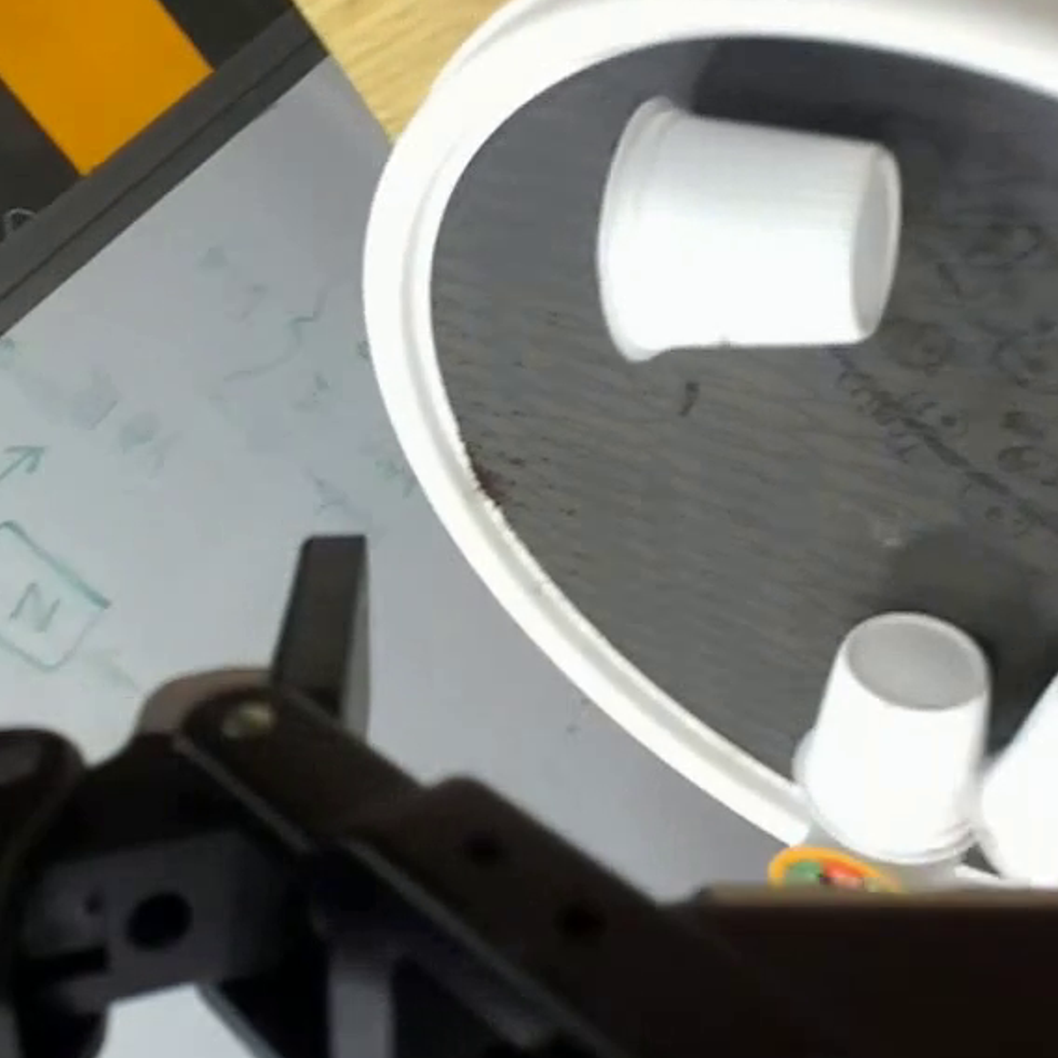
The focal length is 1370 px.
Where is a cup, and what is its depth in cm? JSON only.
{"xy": [902, 740], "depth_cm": 33.2}
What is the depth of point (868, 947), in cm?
9.1
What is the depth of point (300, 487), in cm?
110.8
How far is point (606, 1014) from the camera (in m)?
0.076
